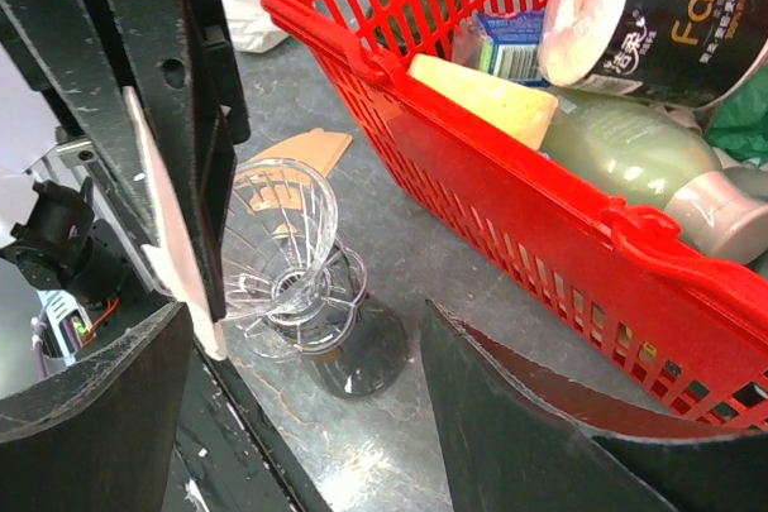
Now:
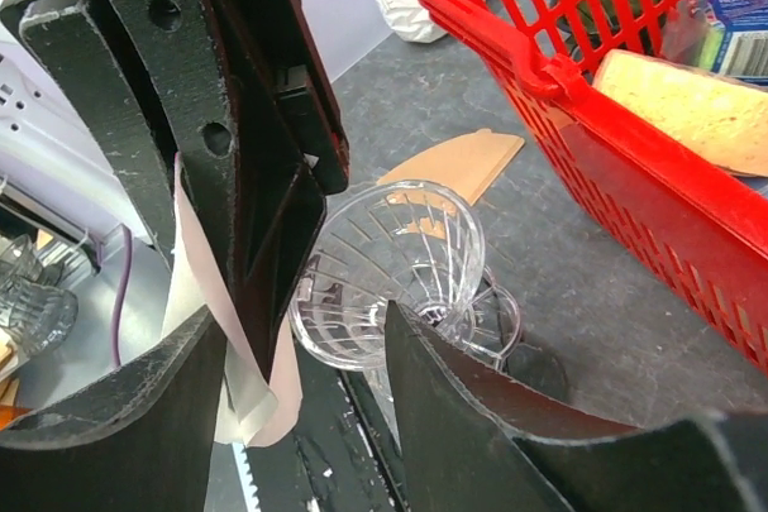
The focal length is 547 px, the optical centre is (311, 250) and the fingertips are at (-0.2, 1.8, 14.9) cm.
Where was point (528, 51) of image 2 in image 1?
[358, 45]
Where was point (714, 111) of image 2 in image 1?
[492, 99]
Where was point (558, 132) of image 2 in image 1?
[382, 119]
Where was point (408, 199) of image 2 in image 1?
[267, 176]
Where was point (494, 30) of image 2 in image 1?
[328, 29]
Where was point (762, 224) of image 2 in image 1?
[545, 174]
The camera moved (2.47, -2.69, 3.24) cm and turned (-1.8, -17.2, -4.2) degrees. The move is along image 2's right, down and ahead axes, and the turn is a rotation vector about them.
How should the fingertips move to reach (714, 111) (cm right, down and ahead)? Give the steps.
Match in image 1: (492, 99)
Lens distortion: small
Corrected for the turn = (492, 99) rotated by (1.8, 17.2, 4.2) degrees = (719, 76)
Parallax in y = 76 − 111 = -35 px
Pixels from centre = 76 − 250 = -174 px
Depth = (focal length × move down − pixels from centre × move ahead) ÷ parallax = (547 × (-2.69) − (-174) × 3.24) ÷ (-35) = (-1471.43 − (-563.76)) ÷ (-35) = -907.67 ÷ (-35) = 25.9 cm
Right of the camera ≈ 19.3 cm
Down from the camera ≈ -6.6 cm
From the fingertips = (right, down, depth) − fingertips = (19.3, -6.6, 25.9) − (-0.2, 1.8, 14.9) = (19.5, -8.4, 11.0) cm
Would closing now pinch that exact spot? no
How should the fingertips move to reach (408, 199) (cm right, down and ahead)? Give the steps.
Match in image 1: (267, 176)
Lens distortion: small
Corrected for the turn = (267, 176) rotated by (1.8, 17.2, 4.2) degrees = (440, 159)
Parallax in y = 159 − 199 = -40 px
Pixels from centre = 159 − 250 = -91 px
Depth = (focal length × move down − pixels from centre × move ahead) ÷ parallax = (547 × (-2.69) − (-91) × 3.24) ÷ (-40) = (-1471.43 − (-294.84)) ÷ (-40) = -1176.59 ÷ (-40) = 29.4 cm
Right of the camera = (x − centre x) × depth ÷ focal length = (408 − 311) × 29.4 ÷ 547 = 5.2 cm
Down from the camera = (y − centre y) × depth ÷ focal length = (199 − 250) × 29.4 ÷ 547 = -2.7 cm
From the fingertips = (right, down, depth) − fingertips = (5.2, -2.7, 29.4) − (-0.2, 1.8, 14.9) = (5.4, -4.5, 14.5) cm
Would closing now pinch that exact spot? no
